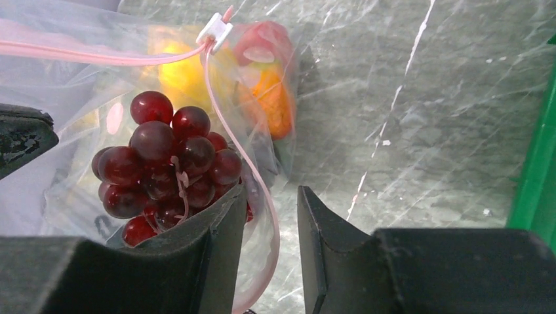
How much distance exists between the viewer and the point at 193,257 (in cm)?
6.3

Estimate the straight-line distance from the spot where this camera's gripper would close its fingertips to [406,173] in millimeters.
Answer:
199

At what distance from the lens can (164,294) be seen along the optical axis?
0.176 feet

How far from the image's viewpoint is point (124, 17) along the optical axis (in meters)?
0.49

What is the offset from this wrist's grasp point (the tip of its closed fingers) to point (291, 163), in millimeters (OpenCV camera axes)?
(16, -9, 200)

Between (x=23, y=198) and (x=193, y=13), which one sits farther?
(x=23, y=198)

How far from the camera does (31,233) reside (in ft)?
1.78

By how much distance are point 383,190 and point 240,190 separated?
0.21 m

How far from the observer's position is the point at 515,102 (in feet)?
0.86

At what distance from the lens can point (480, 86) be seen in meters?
0.27

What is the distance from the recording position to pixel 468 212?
0.891 ft

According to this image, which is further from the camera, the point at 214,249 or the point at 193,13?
the point at 193,13

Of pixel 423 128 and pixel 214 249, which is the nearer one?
pixel 214 249

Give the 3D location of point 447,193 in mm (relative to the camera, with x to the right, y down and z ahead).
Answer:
(163, 38, 280)

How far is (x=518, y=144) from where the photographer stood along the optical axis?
259 millimetres

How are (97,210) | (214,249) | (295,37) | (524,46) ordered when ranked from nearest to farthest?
(214,249) < (524,46) < (295,37) < (97,210)

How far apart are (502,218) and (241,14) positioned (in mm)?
388

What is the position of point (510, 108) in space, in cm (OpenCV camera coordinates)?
(21.3, -4.4, 26.3)

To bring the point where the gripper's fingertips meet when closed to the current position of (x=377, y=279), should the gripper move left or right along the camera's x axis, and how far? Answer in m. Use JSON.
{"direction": "right", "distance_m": 0.017}

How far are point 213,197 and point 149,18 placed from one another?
1.448 ft

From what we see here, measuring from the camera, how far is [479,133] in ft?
0.89

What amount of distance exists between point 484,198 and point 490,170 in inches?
1.07

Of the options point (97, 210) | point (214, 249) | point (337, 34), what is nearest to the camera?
point (214, 249)

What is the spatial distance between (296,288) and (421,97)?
0.26m

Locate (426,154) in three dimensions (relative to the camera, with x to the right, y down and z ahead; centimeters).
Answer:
(14.7, -0.2, 29.0)

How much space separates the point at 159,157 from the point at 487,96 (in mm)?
295

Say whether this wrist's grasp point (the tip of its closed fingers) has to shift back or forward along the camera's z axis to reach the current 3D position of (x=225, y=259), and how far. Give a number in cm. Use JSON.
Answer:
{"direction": "back", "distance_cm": 5.7}
